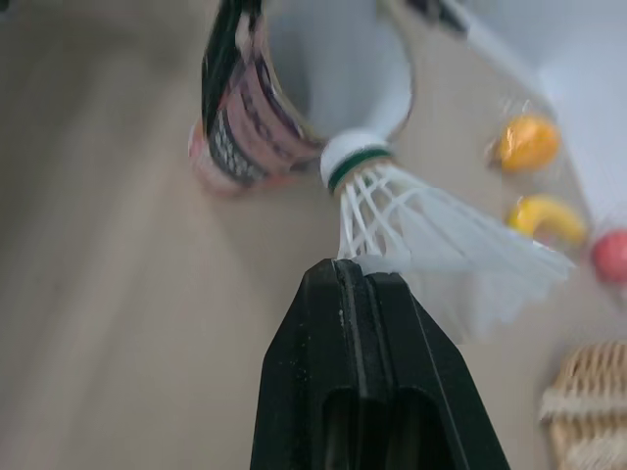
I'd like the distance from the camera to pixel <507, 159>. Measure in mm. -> The depth is 482 mm.
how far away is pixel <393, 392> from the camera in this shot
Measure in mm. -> Looks like 58 mm.
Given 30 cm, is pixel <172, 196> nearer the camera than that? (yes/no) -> Yes
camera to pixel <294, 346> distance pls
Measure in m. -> 0.065 m, roughly.
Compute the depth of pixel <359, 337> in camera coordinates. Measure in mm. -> Approximately 64 mm.
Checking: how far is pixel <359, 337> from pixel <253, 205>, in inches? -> Estimated: 8.2 in.
